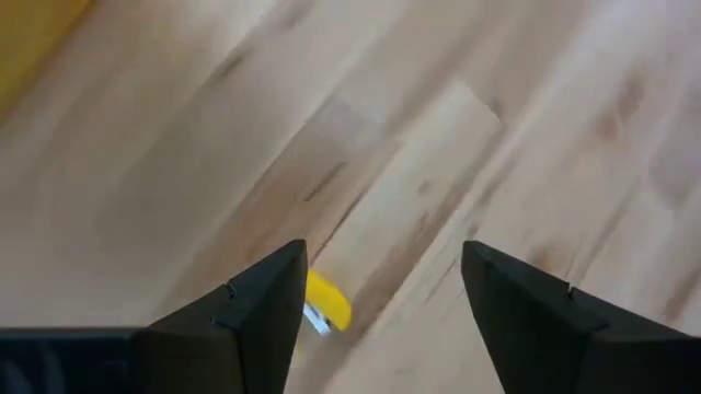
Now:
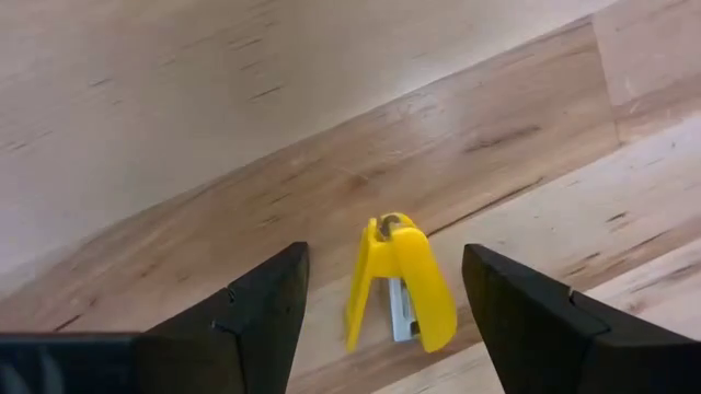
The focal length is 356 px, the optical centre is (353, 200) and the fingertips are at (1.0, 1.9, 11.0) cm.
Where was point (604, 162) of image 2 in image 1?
[388, 167]
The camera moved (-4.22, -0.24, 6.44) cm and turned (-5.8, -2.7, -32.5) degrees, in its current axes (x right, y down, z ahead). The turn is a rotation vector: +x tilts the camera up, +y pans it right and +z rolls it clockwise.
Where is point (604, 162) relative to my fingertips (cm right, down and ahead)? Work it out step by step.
Match in image 1: (388, 167)
Lens distortion: small
With the camera's turn undone = (388, 167) rotated by (5.8, 2.7, 32.5) degrees = (427, 161)
Shift in x = 427 - 604 = -177 px
Pixels from centre = 427 - 353 = 74 px
Depth = (focal length * move right - pixels from centre * move ahead) / shift = (356 * (-4.22) - 74 * 6.44) / (-177) = (-1502.32 - 476.56) / (-177) = -1978.88 / (-177) = 11.2 cm
Right of the camera = (x - centre x) * depth / focal length = (604 - 353) * 11.2 / 356 = 7.9 cm
Down from the camera = (y - centre y) * depth / focal length = (162 - 200) * 11.2 / 356 = -1.2 cm
Offset = (right, down, depth) - fingertips = (7.9, -1.2, 11.2) - (1.0, 1.9, 11.0) = (6.9, -3.1, 0.2) cm
Between the fingers? no
